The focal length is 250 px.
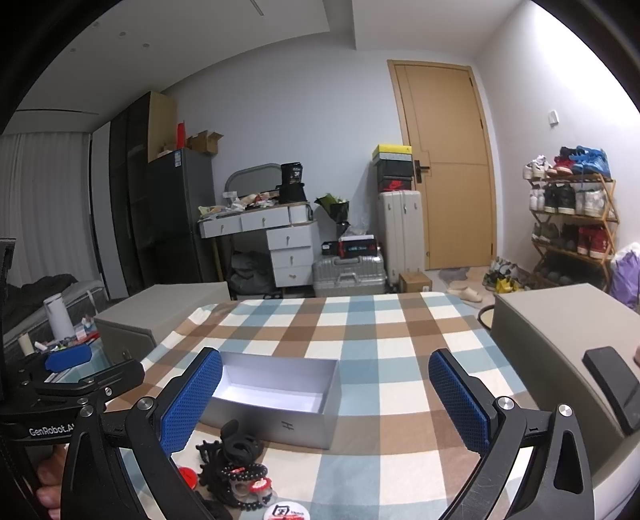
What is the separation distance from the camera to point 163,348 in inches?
17.93

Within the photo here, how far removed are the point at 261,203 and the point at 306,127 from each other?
2.811 feet

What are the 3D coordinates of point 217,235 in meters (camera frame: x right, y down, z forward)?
(-0.903, -0.350, 1.858)

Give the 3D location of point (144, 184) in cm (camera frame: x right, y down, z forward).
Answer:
(-181.9, -92.9, 182.0)

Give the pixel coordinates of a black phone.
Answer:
[612, 384]

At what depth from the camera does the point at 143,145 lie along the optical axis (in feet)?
5.552

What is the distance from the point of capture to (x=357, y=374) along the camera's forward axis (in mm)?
354

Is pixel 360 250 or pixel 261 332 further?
pixel 360 250

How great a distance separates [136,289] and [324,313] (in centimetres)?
271.9

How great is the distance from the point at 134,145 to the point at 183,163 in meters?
0.897

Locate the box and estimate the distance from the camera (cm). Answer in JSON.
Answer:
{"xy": [276, 400], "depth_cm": 31.1}

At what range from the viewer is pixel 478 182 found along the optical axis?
188.7cm

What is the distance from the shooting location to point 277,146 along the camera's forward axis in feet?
6.620

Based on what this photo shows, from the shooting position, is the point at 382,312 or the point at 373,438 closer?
the point at 373,438

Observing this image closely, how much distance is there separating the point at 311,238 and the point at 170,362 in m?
1.482

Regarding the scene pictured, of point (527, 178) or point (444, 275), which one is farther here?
point (444, 275)

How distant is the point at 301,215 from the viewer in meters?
1.792

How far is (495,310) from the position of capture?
441 millimetres

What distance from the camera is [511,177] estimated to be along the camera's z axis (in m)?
1.624
